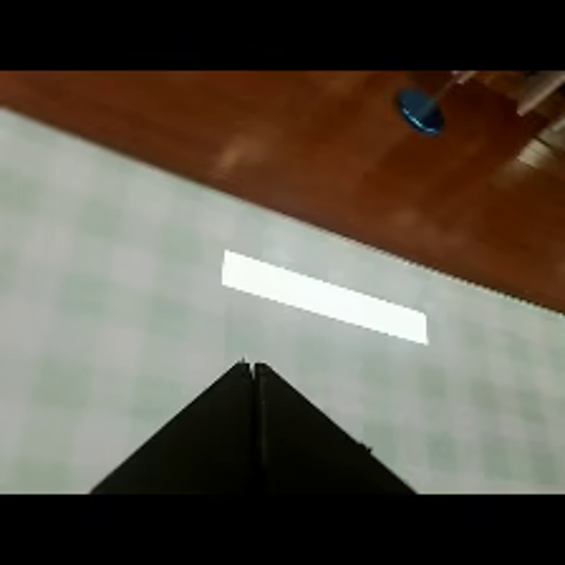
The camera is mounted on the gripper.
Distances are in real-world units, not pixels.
### So how far is the spot at 558,427 from the spot at 422,248?
Looks like 0.270m.

### Estimate the distance between the camera and the spot at 422,248.
The spot at 422,248 sits about 0.776m away.

### Depth to the spot at 467,455, please.
Roughly 0.636m from the viewpoint.

### Estimate the camera's range to the spot at 558,427.
Looks like 0.728m.

### Find the real distance, not the image one, between the spot at 243,311 and the spot at 185,344.
I get 0.074m.

### What distance is the spot at 99,430 from the camera at?
0.466m or so.

### What distance is the spot at 185,344 from the camera at?
Estimated at 0.537m.

### How far into the scene is the spot at 372,445, counting from the camera?
The depth is 0.584m.

